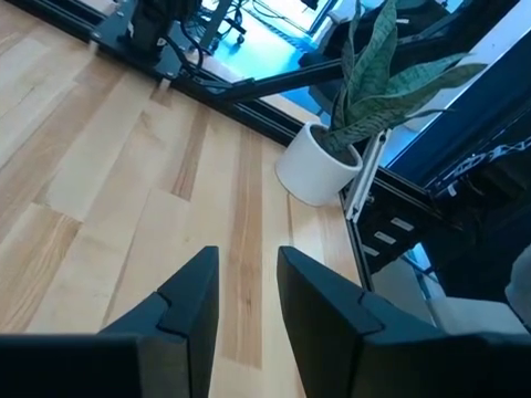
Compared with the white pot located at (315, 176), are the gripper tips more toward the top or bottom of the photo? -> Bottom
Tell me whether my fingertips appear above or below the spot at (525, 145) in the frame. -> Below
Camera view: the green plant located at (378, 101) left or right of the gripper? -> Right
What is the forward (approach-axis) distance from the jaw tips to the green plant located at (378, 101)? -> 321 mm
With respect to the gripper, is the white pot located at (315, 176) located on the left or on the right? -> Right
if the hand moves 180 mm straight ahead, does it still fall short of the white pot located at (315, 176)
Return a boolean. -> True
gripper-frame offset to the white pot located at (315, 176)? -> Right: 116 mm, down: 72 mm, forward: 355 mm
